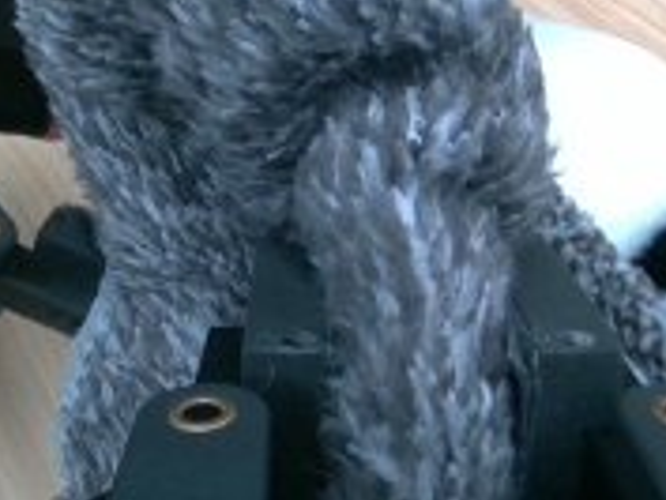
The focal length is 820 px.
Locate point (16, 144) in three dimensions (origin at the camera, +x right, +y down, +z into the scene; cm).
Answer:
(-11.4, -3.8, 29.2)

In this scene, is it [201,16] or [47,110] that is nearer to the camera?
[201,16]

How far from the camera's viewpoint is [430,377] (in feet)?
0.246

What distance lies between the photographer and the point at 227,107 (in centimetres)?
8.8

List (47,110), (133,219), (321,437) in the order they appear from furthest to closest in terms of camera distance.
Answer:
(47,110), (133,219), (321,437)

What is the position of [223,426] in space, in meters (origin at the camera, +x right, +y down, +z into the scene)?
(-0.009, 0.015, 0.069)

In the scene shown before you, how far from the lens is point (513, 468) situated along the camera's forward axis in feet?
0.251

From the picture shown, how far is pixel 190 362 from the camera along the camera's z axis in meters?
0.101

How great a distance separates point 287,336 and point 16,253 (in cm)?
7.4

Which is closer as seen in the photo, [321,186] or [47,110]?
[321,186]

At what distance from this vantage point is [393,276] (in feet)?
0.257

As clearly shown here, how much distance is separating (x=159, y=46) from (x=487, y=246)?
4.2 centimetres

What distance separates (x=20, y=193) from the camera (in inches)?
11.04

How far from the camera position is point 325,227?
0.084m

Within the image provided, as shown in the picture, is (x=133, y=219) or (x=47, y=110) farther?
(x=47, y=110)

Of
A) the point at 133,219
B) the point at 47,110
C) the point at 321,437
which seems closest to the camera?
the point at 321,437

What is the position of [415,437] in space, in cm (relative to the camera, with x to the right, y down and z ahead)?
(0.7, 1.7, 7.4)

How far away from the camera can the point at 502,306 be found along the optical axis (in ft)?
0.264

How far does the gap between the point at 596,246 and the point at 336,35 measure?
0.126 feet

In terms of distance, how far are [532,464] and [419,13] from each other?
1.78 inches

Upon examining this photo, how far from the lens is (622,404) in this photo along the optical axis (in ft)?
0.242

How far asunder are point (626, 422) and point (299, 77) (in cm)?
4.6

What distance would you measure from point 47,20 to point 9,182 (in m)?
0.203
